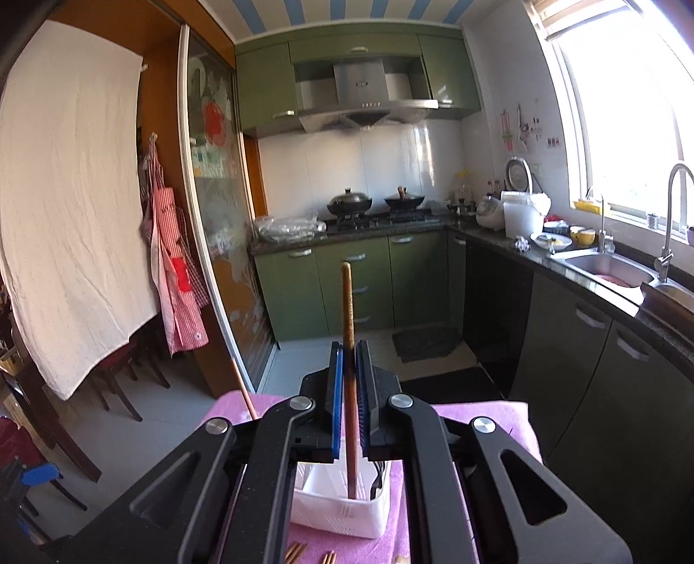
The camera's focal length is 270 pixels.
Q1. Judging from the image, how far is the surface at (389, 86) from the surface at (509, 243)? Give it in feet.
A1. 5.6 feet

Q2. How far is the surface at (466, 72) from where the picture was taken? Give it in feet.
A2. 4.5 feet

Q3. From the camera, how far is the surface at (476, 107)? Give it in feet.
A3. 4.8 feet

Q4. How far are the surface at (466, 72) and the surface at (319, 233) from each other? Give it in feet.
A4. 5.6 feet

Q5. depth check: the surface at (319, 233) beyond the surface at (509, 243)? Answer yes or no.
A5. yes

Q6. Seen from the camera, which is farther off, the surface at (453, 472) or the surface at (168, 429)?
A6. the surface at (168, 429)

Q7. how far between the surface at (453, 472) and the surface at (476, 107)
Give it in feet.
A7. 7.2 feet

